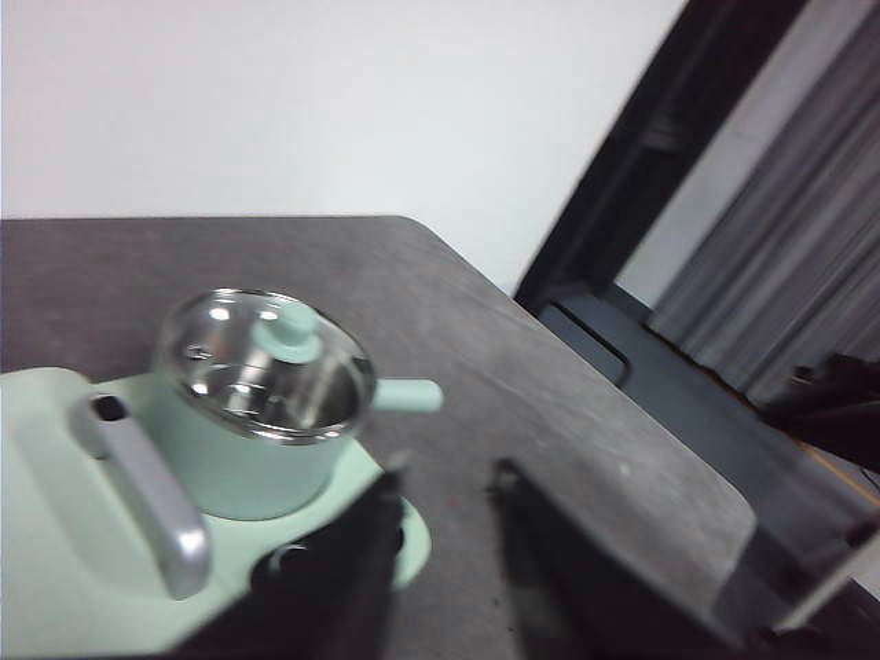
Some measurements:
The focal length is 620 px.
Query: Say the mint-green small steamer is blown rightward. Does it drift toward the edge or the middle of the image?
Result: The middle.
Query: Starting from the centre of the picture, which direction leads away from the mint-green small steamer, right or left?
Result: Right.
